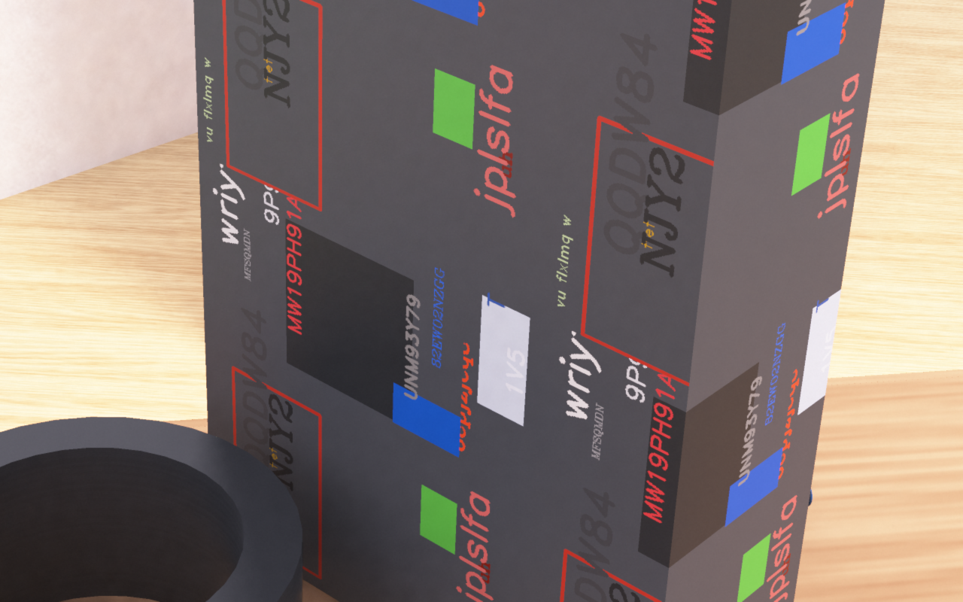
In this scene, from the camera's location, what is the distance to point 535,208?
44.7cm

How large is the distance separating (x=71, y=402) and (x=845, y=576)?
8.969ft

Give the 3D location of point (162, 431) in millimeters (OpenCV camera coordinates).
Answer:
(-82, 33, 533)

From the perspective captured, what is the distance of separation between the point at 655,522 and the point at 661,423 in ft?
0.086

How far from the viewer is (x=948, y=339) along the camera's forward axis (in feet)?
11.371

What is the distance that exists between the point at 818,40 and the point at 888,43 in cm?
419.6

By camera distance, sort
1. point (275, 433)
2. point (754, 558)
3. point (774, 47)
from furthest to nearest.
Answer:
point (275, 433) → point (754, 558) → point (774, 47)

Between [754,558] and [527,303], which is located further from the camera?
[754,558]

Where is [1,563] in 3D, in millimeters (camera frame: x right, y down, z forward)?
(-123, 67, 530)

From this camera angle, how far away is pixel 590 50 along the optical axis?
0.419 meters

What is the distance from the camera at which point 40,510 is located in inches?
20.88

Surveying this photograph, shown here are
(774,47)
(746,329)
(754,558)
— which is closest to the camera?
(774,47)

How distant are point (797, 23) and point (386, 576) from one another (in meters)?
0.194

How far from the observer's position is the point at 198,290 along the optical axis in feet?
11.490

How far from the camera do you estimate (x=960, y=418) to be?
640 millimetres

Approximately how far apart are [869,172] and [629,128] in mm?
3634

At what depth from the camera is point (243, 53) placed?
492mm

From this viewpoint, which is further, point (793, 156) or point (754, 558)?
point (754, 558)

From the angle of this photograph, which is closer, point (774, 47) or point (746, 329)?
point (774, 47)

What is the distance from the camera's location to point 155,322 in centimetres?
341.1

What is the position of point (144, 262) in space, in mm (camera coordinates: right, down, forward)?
(-581, -67, 3576)

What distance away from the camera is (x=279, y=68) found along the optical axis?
1.593 ft

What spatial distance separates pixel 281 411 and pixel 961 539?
198mm
